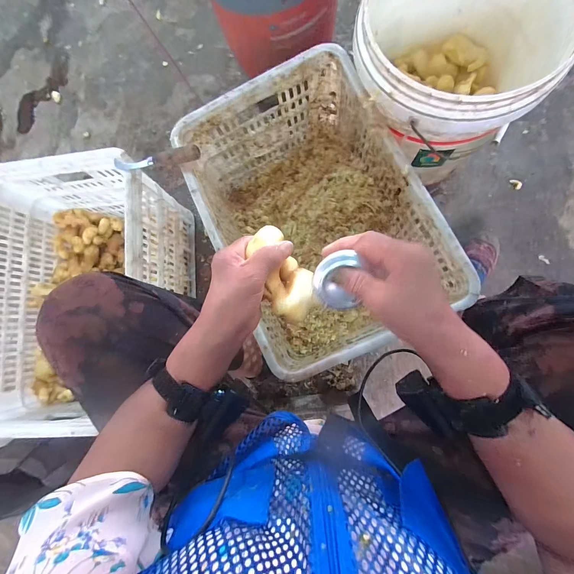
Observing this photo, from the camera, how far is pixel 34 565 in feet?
0.673

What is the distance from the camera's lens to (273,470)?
29.5 centimetres

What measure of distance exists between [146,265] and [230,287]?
0.371 meters

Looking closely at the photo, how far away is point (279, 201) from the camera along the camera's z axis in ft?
2.285

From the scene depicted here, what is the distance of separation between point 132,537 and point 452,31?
0.901m

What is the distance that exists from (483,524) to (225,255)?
410mm

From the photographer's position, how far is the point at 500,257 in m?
0.719

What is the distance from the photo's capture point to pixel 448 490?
0.330m

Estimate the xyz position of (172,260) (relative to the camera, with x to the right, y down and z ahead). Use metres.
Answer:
(-0.281, -0.066, 0.685)

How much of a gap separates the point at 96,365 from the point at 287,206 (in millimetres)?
514

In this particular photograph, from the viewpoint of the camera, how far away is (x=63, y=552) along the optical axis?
0.699 ft

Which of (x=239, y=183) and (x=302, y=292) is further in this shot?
(x=239, y=183)

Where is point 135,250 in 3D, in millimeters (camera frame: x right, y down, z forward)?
(-282, -67, 519)

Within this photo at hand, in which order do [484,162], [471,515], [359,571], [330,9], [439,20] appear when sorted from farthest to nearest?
[484,162] → [330,9] → [439,20] → [471,515] → [359,571]

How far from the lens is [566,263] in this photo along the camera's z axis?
71.0 centimetres

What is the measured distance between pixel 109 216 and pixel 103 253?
10.4cm

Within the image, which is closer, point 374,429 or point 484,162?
point 374,429

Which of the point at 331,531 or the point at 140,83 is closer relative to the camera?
the point at 331,531

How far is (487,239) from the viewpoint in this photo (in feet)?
2.178

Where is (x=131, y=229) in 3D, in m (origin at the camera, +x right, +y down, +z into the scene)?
(-0.287, -0.106, 0.515)

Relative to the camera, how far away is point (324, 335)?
2.107 ft

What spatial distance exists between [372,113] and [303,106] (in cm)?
19.3

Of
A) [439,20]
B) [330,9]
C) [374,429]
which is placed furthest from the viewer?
[330,9]
